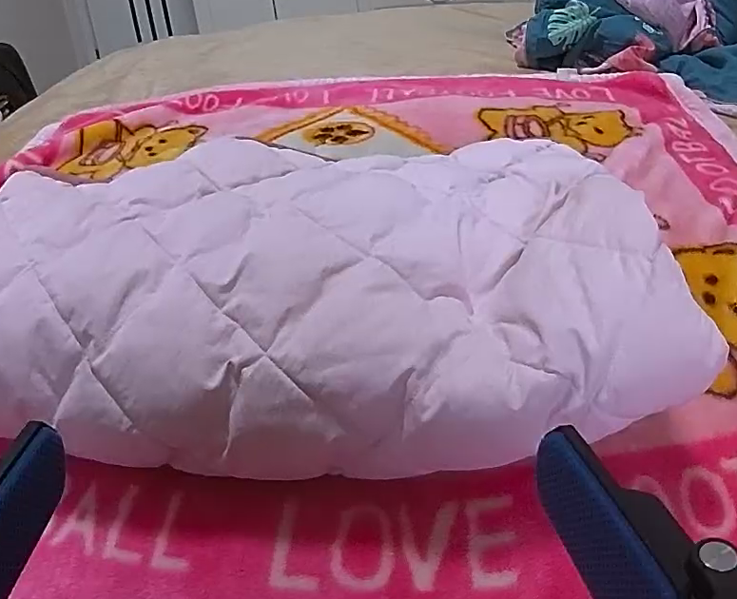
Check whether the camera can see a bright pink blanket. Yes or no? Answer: yes
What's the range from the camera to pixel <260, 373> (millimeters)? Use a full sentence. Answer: The camera sees pixel <260, 373> at a depth of 261 millimeters.
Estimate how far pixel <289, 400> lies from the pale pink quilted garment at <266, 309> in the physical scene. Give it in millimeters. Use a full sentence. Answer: Going straight from the pale pink quilted garment at <266, 309> to pixel <289, 400> covers 49 millimeters.
